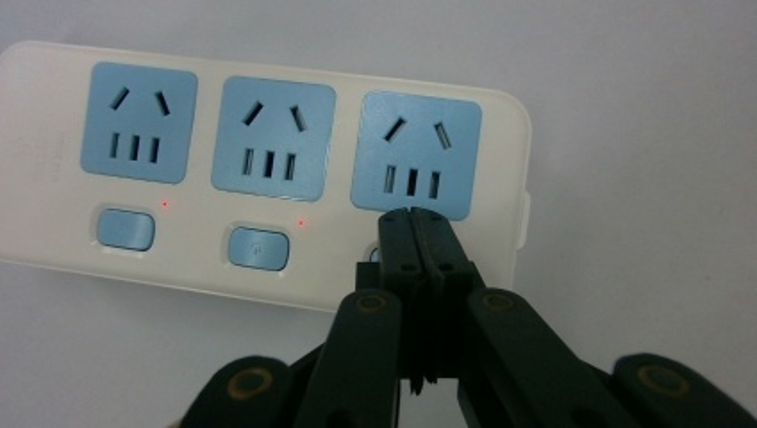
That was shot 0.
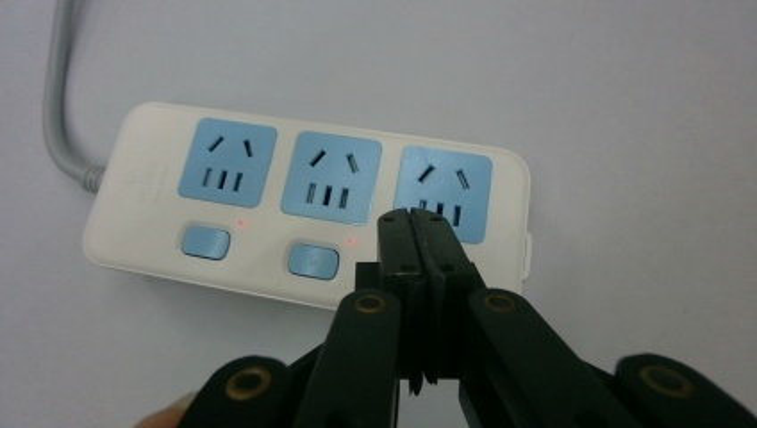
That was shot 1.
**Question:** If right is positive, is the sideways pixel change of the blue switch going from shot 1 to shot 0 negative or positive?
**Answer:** Negative.

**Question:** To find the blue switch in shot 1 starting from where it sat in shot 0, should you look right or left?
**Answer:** Right.

